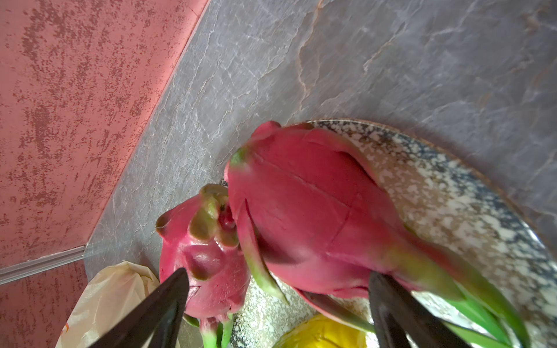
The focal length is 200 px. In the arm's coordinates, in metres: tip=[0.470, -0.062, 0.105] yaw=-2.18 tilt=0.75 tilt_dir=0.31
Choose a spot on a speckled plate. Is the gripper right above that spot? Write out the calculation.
Speckled plate: at (457, 213)
Going straight down, the gripper lands at: (280, 278)
Gap right in the picture ≈ 0.072 m
Gap up in the picture ≈ 0.027 m
Picture right, in the arm's axes = (cos(yaw), sin(yaw)) = (cos(-2.18), sin(-2.18)) = (-0.572, -0.820)
Picture up, in the arm's axes = (-sin(yaw), cos(yaw)) = (0.820, -0.572)
Move = gap right * picture right + gap up * picture up = 0.072 * (-0.572, -0.820) + 0.027 * (0.820, -0.572) = (-0.019, -0.074) m
New position = tip + move = (0.470, -0.062) + (-0.019, -0.074) = (0.451, -0.136) m
Distance to move = sqrt((-0.019)^2 + (-0.074)^2) = 0.076 m
Lined up (within 0.02 m)? 0.076 >= 0.02, so no
